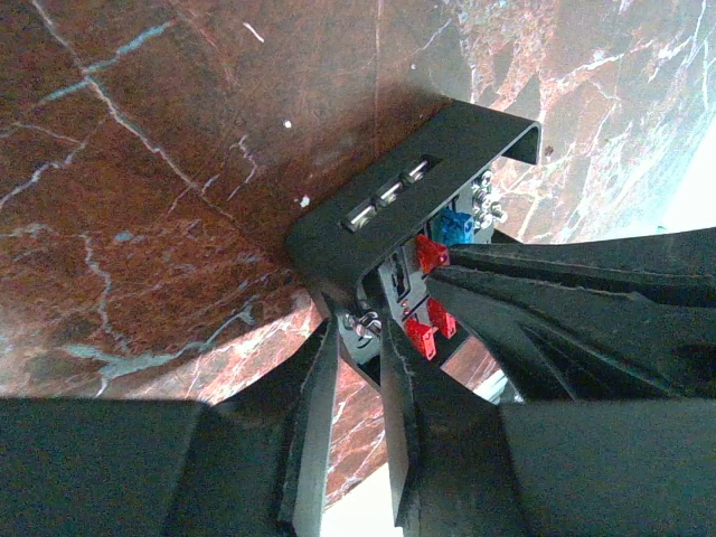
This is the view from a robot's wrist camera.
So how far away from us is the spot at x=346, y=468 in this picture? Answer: 0.247 metres
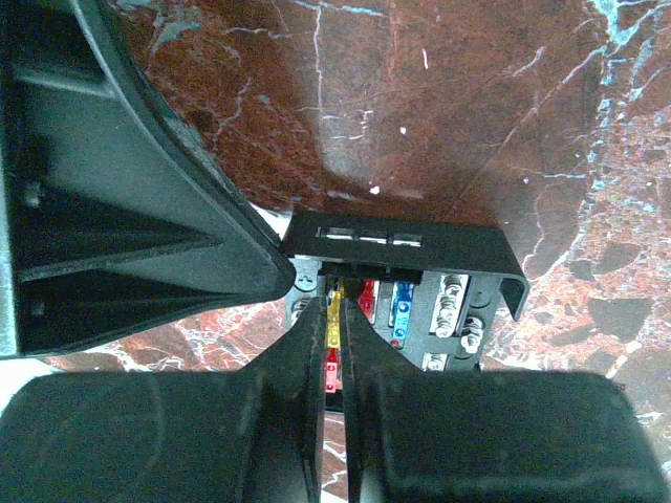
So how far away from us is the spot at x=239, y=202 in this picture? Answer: 0.119 metres
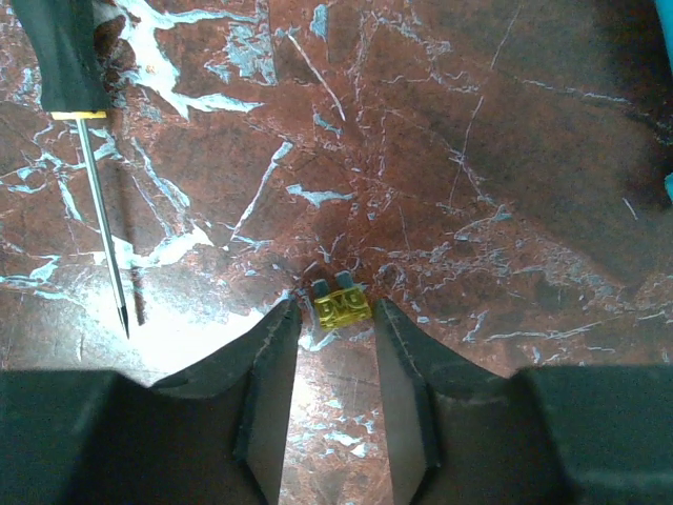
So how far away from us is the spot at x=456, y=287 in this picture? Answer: 0.150 metres
